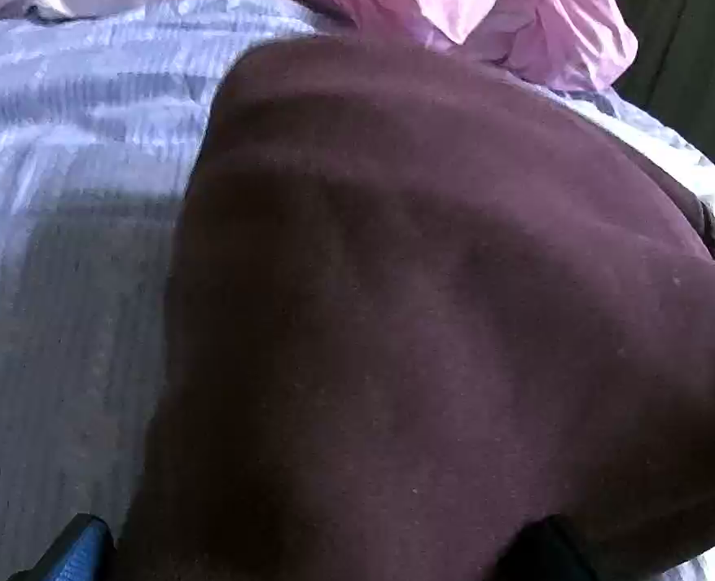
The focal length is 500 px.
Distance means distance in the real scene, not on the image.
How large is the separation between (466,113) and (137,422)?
0.507ft

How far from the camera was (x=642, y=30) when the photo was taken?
157.0cm

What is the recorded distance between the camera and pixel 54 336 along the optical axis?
0.183 m

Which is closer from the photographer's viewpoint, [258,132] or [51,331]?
[258,132]

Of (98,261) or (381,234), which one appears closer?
(381,234)

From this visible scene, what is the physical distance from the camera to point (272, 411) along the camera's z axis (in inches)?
3.61

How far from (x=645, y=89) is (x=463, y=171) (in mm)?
2023

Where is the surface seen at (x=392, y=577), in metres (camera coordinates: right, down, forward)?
(0.007, 0.052, 0.081)

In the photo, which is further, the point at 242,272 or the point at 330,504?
the point at 242,272

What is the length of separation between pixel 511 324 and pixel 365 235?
39mm

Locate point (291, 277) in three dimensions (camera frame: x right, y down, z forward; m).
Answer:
(-0.014, -0.003, 0.106)

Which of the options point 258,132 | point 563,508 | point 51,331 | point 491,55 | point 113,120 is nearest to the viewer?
point 563,508

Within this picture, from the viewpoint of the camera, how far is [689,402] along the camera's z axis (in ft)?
0.388

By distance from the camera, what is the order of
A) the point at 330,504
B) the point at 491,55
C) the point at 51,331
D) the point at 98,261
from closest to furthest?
the point at 330,504 < the point at 51,331 < the point at 98,261 < the point at 491,55

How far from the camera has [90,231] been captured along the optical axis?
0.761 ft

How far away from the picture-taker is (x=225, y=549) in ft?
0.263

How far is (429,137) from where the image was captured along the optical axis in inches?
5.28

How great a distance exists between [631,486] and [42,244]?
268mm

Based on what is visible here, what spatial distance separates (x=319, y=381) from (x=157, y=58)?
313mm

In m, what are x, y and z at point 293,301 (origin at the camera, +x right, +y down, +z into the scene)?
(-0.013, 0.002, 0.103)

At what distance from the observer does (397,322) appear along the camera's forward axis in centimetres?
10.2

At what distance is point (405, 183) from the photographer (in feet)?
0.399

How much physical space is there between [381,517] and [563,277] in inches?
2.91
